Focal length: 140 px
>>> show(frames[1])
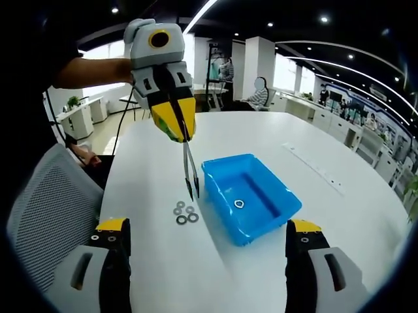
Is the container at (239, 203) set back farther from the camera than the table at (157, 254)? Yes.
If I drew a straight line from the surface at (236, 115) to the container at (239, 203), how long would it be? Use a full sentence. The estimated distance from the container at (239, 203) to the surface at (236, 115) is 24.1 inches.
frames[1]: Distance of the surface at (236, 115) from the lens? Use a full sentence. The camera depth at the surface at (236, 115) is 29.5 inches.
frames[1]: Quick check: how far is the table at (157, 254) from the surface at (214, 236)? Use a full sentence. In the real scene, the table at (157, 254) and the surface at (214, 236) are separated by 3.7 inches, point to point.
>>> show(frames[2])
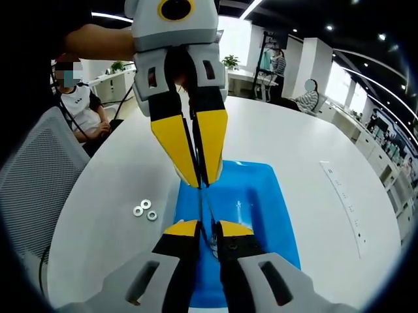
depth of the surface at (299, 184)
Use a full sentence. The estimated depth of the surface at (299, 184) from the camera is 9.1 inches.
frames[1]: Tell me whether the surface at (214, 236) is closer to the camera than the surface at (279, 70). Yes.
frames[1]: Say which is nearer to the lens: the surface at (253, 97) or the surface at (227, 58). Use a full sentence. Comparing how far the surface at (253, 97) and the surface at (227, 58) are from the camera, the nearer is the surface at (227, 58).
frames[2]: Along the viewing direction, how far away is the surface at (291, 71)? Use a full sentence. From the lens, the surface at (291, 71) is about 119.3 inches away.
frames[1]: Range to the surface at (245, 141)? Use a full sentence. From the lens, the surface at (245, 141) is about 18.5 inches away.
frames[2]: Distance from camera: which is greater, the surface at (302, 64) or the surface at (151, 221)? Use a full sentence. Ranking the surface at (302, 64) and the surface at (151, 221) by depth, the farther comes out as the surface at (302, 64).
